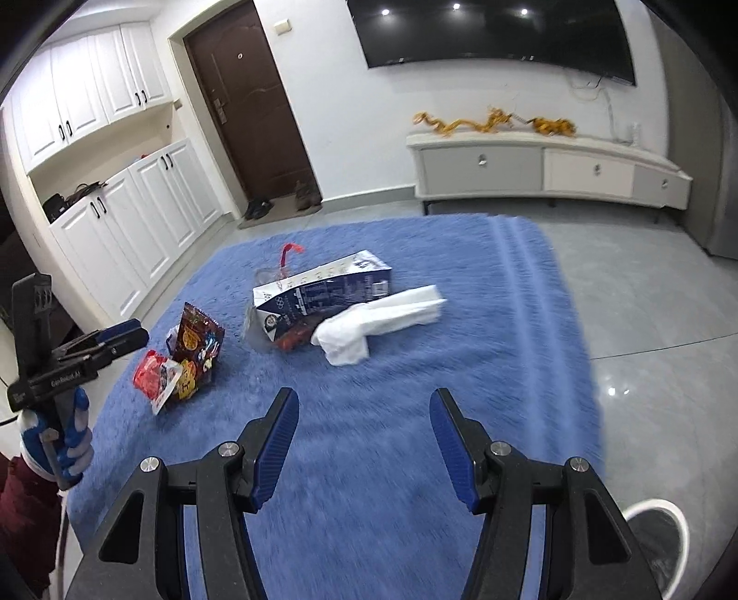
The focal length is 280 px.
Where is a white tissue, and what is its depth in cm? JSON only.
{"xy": [342, 334], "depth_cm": 23.5}
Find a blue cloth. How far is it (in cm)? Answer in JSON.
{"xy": [365, 515], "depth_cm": 15.1}
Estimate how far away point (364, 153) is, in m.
1.389
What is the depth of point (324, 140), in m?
1.361
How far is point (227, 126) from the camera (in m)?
1.793
